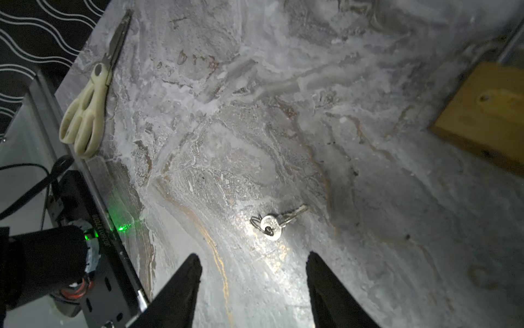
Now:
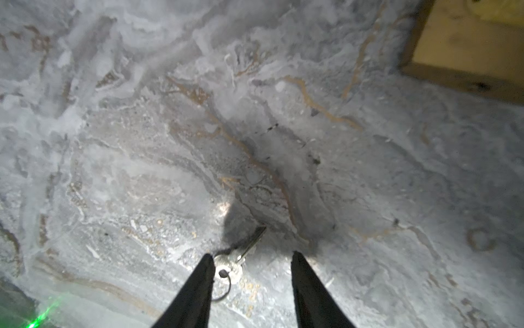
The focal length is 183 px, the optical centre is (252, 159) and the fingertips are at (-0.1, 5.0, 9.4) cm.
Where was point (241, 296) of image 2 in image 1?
[274, 252]
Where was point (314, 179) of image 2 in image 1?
[351, 185]
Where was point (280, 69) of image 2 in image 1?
[345, 110]
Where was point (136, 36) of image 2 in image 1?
[265, 73]
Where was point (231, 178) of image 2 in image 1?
[293, 167]
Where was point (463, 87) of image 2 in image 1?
[475, 153]
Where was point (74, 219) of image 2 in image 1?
[188, 162]
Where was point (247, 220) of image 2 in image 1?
[296, 198]
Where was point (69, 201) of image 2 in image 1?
[190, 151]
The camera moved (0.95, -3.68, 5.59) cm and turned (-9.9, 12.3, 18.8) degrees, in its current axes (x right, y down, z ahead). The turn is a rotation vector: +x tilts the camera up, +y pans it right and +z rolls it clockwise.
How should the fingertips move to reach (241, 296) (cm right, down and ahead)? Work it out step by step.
In image 1: (274, 252)
Lens distortion: small
Corrected for the turn = (274, 252) rotated by (9.9, -12.3, -18.8) degrees = (257, 210)
Disparity in y = 210 - 296 = -86 px
Pixels from centre = 210 - 159 = 51 px
Depth = (focal length * move down - pixels from centre * move ahead) / disparity = (183 * (-3.68) - 51 * 5.59) / (-86) = (-673.44 - 285.09) / (-86) = -958.53 / (-86) = 11.1 cm
Right of the camera ~ -0.7 cm
Down from the camera ~ 7.8 cm
From the fingertips = (right, down, depth) - fingertips = (-0.7, 7.8, 11.1) - (-0.1, 5.0, 9.4) = (-0.6, 2.8, 1.7) cm
Between the fingers? no
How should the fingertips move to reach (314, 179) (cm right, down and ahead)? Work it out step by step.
In image 1: (351, 185)
Lens distortion: small
Corrected for the turn = (351, 185) rotated by (9.9, -12.3, -18.8) degrees = (304, 128)
Disparity in y = 128 - 179 = -51 px
Pixels from centre = 128 - 159 = -31 px
Depth = (focal length * move down - pixels from centre * move ahead) / disparity = (183 * (-3.68) - (-31) * 5.59) / (-51) = (-673.44 - (-173.29)) / (-51) = -500.15 / (-51) = 9.8 cm
Right of the camera = (x - centre x) * depth / focal length = (314 - 252) * 9.8 / 183 = 3.3 cm
Down from the camera = (y - centre y) * depth / focal length = (179 - 159) * 9.8 / 183 = 1.1 cm
From the fingertips = (right, down, depth) - fingertips = (3.3, 1.1, 9.8) - (-0.1, 5.0, 9.4) = (3.4, -3.9, 0.4) cm
Between the fingers? no
